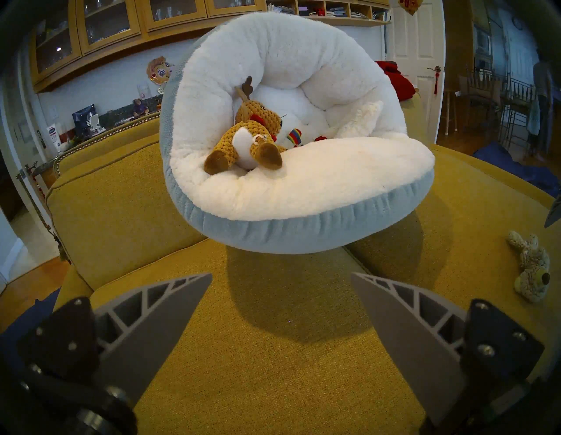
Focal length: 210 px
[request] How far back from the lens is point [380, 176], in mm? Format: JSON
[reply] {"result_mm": 254}
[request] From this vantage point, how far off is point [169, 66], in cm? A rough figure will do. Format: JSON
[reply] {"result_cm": 145}
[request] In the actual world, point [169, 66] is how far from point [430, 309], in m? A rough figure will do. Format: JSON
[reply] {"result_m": 2.05}
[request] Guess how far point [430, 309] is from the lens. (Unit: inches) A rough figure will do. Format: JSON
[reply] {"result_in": 3}
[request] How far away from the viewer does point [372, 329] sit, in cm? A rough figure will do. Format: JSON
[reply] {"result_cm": 27}
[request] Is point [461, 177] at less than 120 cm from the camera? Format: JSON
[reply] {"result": true}
